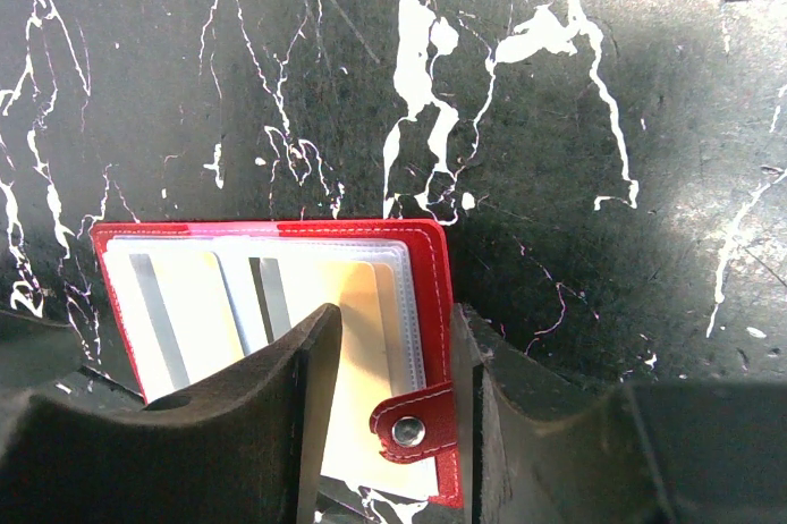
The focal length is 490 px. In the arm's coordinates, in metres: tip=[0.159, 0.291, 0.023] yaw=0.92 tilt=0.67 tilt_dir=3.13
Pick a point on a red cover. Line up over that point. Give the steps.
Red cover: at (429, 404)
Where the gripper would land: (394, 312)
Error right in the image ≈ 0.015 m
Error up in the image ≈ -0.023 m
Image right, in the arm's axes = (cos(yaw), sin(yaw)) = (cos(0.92), sin(0.92)) = (0.606, 0.796)
Image up, in the arm's axes = (-sin(yaw), cos(yaw)) = (-0.796, 0.606)
Move = error right · image right + error up · image up = 0.015 · (0.606, 0.796) + (-0.023) · (-0.796, 0.606) = (0.027, -0.002) m
Target = tip + move = (0.159, 0.291) + (0.027, -0.002) = (0.186, 0.289) m
Distance to move = √(0.027² + (-0.002)²) = 0.027 m
Already lined up (within 0.02 m)? 0.027 ≥ 0.02, so no
